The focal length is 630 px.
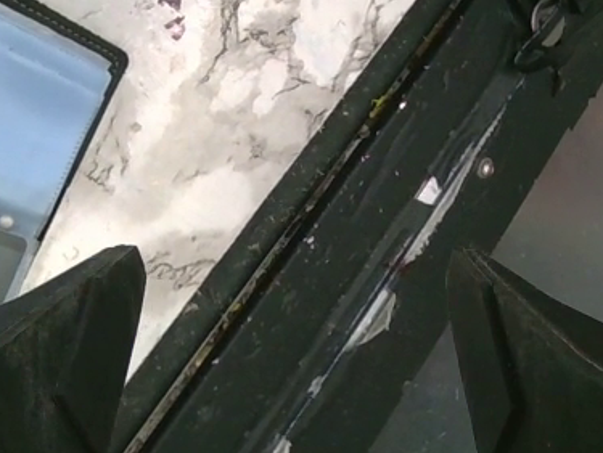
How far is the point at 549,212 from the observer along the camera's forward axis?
1.385 feet

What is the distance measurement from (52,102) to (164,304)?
10.2 centimetres

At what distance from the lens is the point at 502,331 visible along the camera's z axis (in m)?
0.111

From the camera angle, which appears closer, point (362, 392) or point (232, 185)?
point (232, 185)

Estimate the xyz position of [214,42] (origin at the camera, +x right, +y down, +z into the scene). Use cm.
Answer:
(-3.7, -8.0, 26.9)

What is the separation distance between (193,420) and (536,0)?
301 mm

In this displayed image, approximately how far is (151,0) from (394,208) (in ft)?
0.557

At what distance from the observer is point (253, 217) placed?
0.303 meters

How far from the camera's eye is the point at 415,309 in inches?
14.54

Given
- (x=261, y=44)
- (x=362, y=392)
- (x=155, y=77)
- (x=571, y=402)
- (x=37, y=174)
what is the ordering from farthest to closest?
(x=362, y=392) → (x=261, y=44) → (x=155, y=77) → (x=37, y=174) → (x=571, y=402)

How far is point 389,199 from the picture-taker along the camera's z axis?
0.346 m

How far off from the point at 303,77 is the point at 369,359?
0.162m

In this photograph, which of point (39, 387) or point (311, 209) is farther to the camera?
point (311, 209)

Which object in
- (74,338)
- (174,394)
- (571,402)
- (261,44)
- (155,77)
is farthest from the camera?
(174,394)

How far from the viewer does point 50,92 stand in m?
0.230

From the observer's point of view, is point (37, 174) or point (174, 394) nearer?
point (37, 174)

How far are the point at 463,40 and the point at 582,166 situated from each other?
0.483ft

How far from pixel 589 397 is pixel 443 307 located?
12.34 inches

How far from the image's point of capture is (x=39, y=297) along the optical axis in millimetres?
111

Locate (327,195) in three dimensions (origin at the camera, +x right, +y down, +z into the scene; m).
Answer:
(0.013, -0.017, 0.327)

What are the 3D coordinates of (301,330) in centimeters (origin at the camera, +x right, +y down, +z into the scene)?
(0.0, 5.3, 33.3)

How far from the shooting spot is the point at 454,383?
40.6 cm

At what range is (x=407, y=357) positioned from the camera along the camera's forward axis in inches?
14.80
